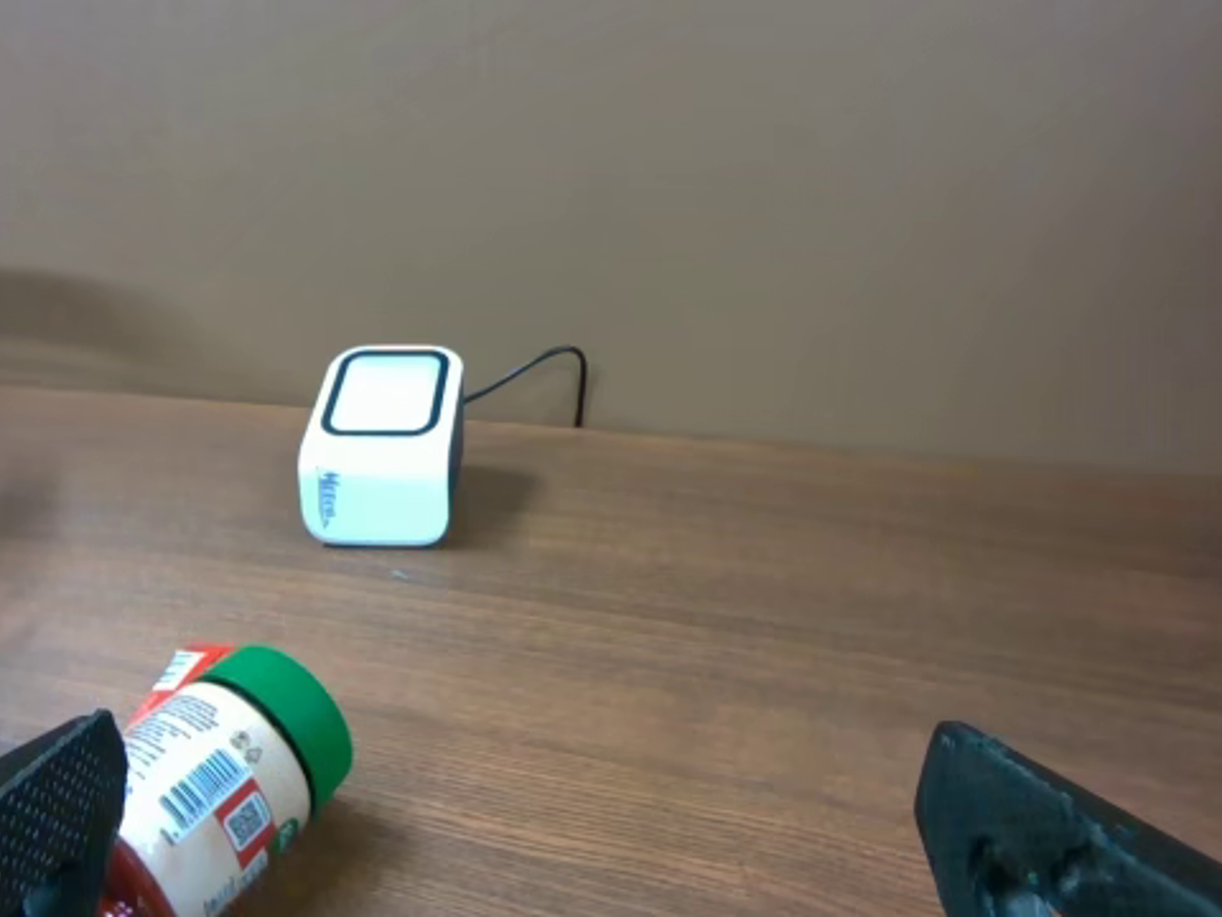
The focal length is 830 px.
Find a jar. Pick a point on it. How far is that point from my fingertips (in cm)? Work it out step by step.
Where the fingertips would meet: pixel (519, 759), depth ≈ 9.5 cm
Jar: pixel (238, 750), depth ≈ 26.6 cm
Forward = object depth − fingertip depth = 26.6 − 9.5 = 17.1 cm
Right of the fingertips ≈ -9.1 cm
Down from the fingertips ≈ 6.0 cm
Straight-line distance = √(forward² + right² + down²) = √(17.1² + (-9.1)² + 6.0²) = 20.3 cm
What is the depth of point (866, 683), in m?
0.378
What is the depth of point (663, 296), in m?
0.596
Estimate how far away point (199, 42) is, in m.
0.597
